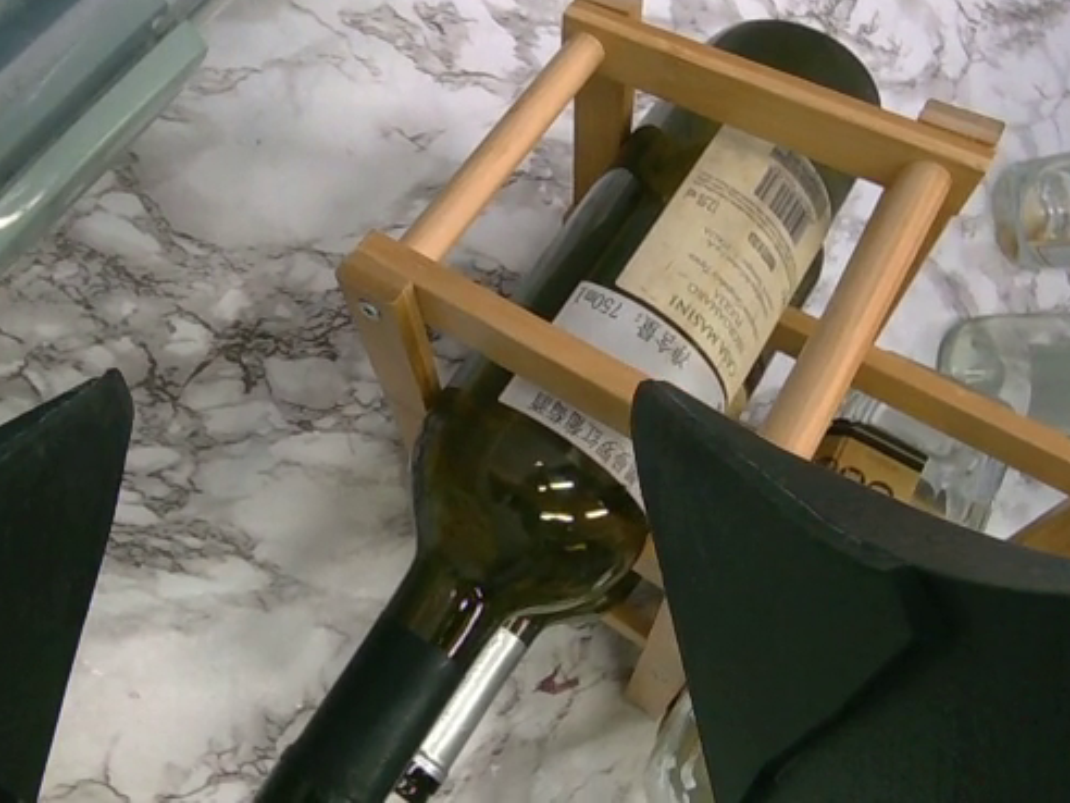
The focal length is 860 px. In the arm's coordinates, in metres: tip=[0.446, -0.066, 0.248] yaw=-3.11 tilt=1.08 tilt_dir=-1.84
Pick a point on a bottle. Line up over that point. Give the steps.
Bottle: at (675, 268)
Going straight down, the gripper lands at: (134, 401)
Error right in the image: about 0.114 m
Error up in the image: about 0.037 m
Image right, in the arm's axes = (cos(yaw), sin(yaw)) = (cos(-3.11), sin(-3.11)) = (-1.000, -0.032)
Image up, in the arm's axes = (-sin(yaw), cos(yaw)) = (0.032, -1.000)
Move = error right * image right + error up * image up = 0.114 * (-1.000, -0.032) + 0.037 * (0.032, -1.000) = (-0.113, -0.041) m
Goal = tip + move = (0.446, -0.066) + (-0.113, -0.041) = (0.333, -0.107) m
Distance to move = sqrt((-0.113)^2 + (-0.041)^2) = 0.120 m
Already lined up (within 0.02 m)? 0.120 >= 0.02, so no
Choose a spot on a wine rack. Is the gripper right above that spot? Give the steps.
Wine rack: at (929, 162)
Going straight down, the gripper lands at: (134, 401)
Error right in the image: about 0.157 m
Error up in the image: about 0.061 m
Image right, in the arm's axes = (cos(yaw), sin(yaw)) = (cos(-3.11), sin(-3.11)) = (-1.000, -0.032)
Image up, in the arm's axes = (-sin(yaw), cos(yaw)) = (0.032, -1.000)
Move = error right * image right + error up * image up = 0.157 * (-1.000, -0.032) + 0.061 * (0.032, -1.000) = (-0.155, -0.066) m
Goal = tip + move = (0.446, -0.066) + (-0.155, -0.066) = (0.291, -0.132) m
Distance to move = sqrt((-0.155)^2 + (-0.066)^2) = 0.168 m
Lined up (within 0.02 m)? 0.168 >= 0.02, so no
